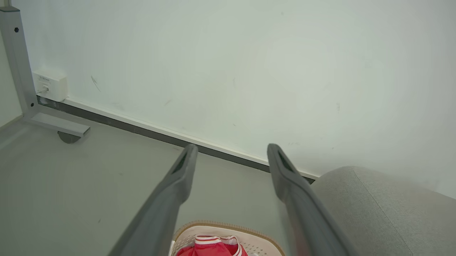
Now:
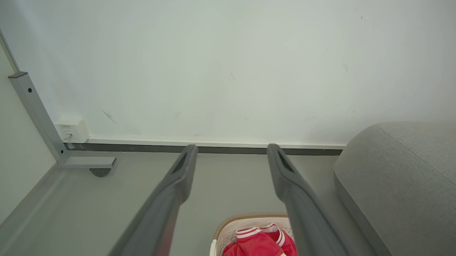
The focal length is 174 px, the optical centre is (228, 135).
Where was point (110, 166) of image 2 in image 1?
[81, 134]
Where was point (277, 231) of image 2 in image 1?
[236, 244]
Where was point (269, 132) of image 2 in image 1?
[252, 145]
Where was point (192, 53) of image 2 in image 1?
[202, 47]
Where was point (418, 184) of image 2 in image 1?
[373, 232]
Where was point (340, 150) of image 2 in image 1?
[312, 180]
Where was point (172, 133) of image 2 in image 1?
[157, 119]
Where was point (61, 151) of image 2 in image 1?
[31, 104]
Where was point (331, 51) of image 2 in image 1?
[330, 88]
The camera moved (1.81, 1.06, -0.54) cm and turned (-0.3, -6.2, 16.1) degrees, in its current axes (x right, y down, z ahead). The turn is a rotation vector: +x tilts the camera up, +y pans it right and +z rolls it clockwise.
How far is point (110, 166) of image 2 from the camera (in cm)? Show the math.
In image 1: (81, 134)
Lens distortion: small
Corrected for the turn = (81, 134) rotated by (0.3, 6.2, -16.1) degrees = (115, 168)
Disparity in x = 115 - 110 = 5 px, too small to triangulate
Estimated depth ≈ 62.3 cm
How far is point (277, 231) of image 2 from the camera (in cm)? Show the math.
In image 1: (236, 244)
Lens distortion: small
Corrected for the turn = (236, 244) rotated by (0.3, 6.2, -16.1) degrees = (285, 236)
Disparity in x = 285 - 277 = 8 px, too small to triangulate
Estimated depth ≈ 43.4 cm
